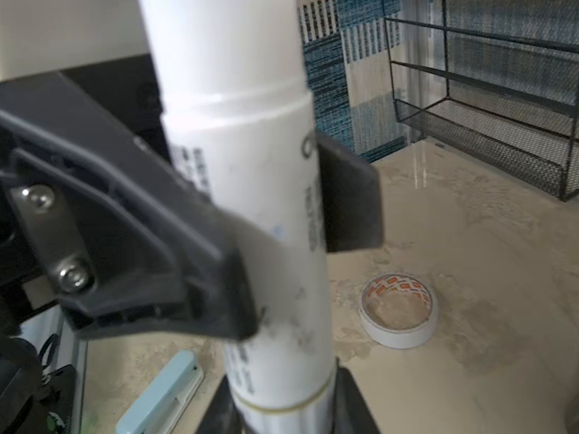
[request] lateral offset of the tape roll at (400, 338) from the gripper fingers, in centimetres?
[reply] right 13.0 centimetres
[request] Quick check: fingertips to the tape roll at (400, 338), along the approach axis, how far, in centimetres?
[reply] approx. 22.4 centimetres
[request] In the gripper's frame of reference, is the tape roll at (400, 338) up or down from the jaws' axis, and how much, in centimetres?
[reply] down 23.1 centimetres
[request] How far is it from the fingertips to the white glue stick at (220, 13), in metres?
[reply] approx. 0.086 metres
